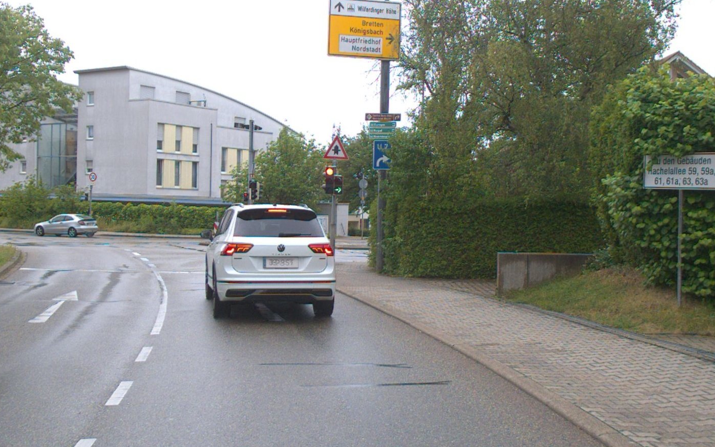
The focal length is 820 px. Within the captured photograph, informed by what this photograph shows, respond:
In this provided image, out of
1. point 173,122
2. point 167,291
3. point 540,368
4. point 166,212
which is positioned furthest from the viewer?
point 173,122

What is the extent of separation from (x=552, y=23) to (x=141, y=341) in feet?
39.0

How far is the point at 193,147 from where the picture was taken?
69.4 m

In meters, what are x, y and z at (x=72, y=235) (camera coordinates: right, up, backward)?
(-17.74, -0.71, -50.67)

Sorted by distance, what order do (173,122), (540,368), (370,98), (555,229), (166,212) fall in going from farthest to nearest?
1. (173,122)
2. (166,212)
3. (370,98)
4. (555,229)
5. (540,368)

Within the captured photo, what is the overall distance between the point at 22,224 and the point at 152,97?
14.6 m

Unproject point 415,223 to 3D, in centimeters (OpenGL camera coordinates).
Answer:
(142, 1, -2012)

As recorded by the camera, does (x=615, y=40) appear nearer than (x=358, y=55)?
Yes

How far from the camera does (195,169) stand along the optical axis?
231 feet

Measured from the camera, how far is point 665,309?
10900mm

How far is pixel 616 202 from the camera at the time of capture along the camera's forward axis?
1172cm

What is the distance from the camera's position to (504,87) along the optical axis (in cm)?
1833

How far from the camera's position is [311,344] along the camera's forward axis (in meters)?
9.95

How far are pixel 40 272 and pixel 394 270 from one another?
8.90 metres

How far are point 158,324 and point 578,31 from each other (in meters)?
12.1

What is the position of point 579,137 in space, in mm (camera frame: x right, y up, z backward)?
(4798, 1767, -17845)

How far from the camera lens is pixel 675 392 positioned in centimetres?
711

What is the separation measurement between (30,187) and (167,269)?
56.4 m

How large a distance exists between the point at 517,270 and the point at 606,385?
684 centimetres

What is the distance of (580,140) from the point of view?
58.3ft

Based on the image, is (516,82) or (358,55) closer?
(516,82)

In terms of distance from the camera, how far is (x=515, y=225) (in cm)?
1951

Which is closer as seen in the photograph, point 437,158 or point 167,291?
point 167,291
